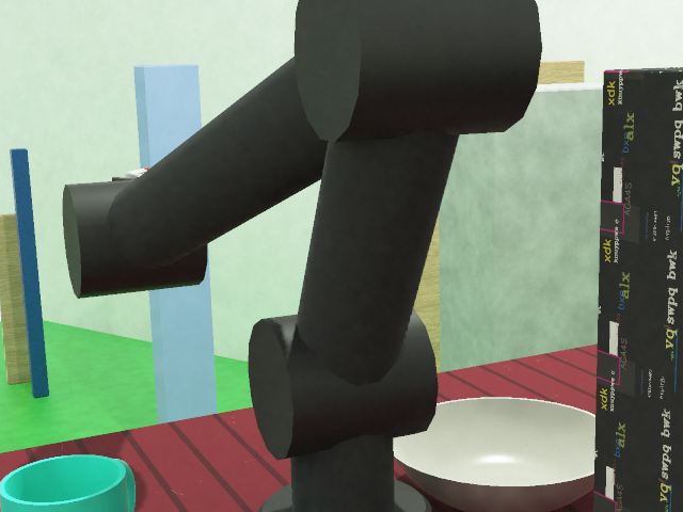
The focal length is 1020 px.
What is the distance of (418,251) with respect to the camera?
0.554 m

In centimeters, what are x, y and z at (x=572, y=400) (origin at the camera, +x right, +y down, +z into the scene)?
(21.5, 13.4, 94.5)

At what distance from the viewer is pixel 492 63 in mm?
476

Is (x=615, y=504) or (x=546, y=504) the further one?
(x=546, y=504)

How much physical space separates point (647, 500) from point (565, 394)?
1.595 ft

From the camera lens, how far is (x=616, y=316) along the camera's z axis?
0.485 m

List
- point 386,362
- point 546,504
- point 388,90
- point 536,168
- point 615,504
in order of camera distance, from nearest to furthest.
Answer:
point 388,90, point 615,504, point 386,362, point 546,504, point 536,168

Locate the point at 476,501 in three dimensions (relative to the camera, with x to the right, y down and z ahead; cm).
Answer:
(9.0, 16.4, 68.0)

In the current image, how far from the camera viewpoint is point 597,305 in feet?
6.755

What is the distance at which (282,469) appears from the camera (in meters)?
0.812

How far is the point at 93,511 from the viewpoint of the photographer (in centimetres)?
58.4

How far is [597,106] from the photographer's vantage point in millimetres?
1975

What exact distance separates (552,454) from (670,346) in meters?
0.352

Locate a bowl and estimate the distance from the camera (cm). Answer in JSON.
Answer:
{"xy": [502, 454], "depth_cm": 80.4}

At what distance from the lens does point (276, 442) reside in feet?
2.049

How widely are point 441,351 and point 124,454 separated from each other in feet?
4.484

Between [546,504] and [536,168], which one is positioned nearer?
[546,504]

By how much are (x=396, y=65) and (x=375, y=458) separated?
0.888 feet
